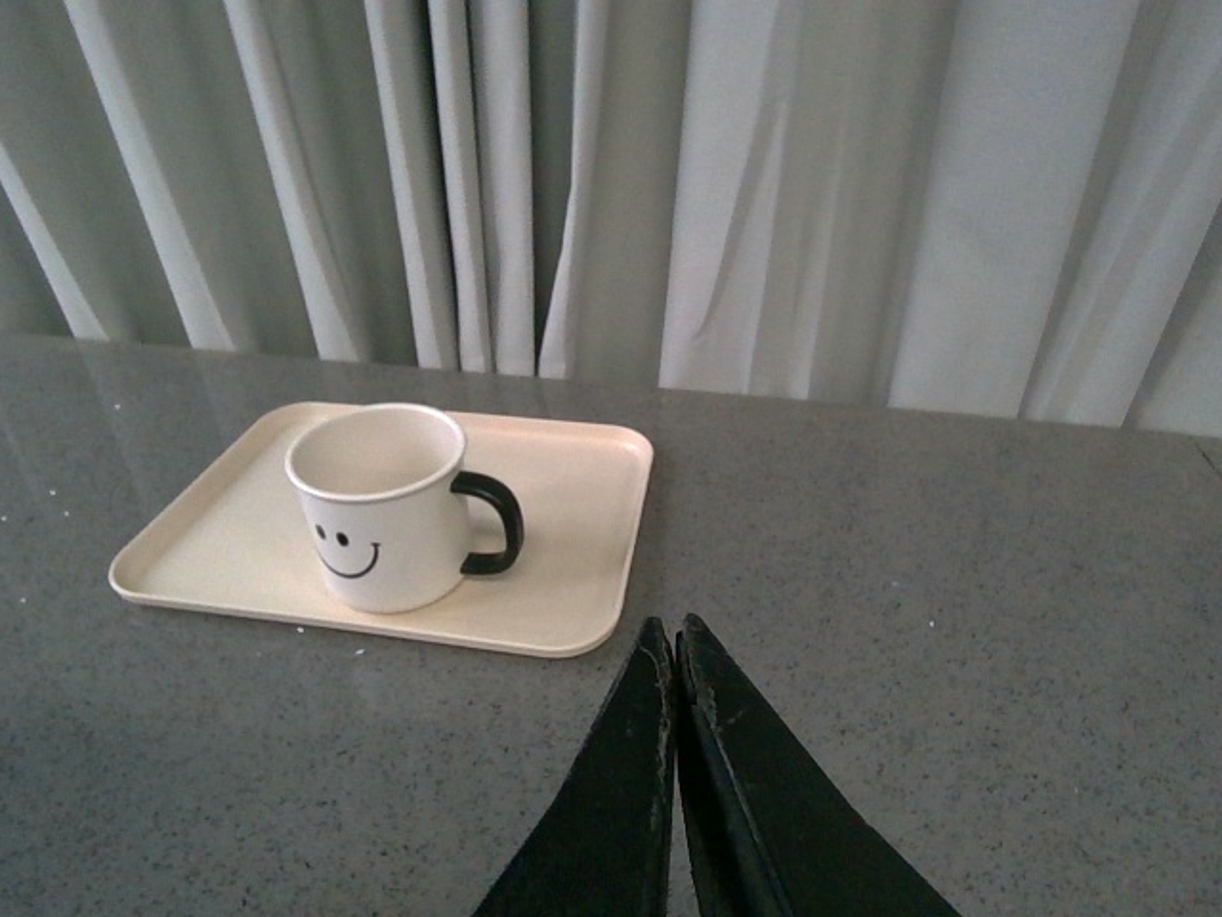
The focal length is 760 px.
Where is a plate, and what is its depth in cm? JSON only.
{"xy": [226, 549], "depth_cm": 47.6}
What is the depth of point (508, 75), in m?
0.519
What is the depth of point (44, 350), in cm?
73.2
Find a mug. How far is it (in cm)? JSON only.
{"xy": [384, 535], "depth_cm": 38.5}
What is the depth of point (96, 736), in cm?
36.0
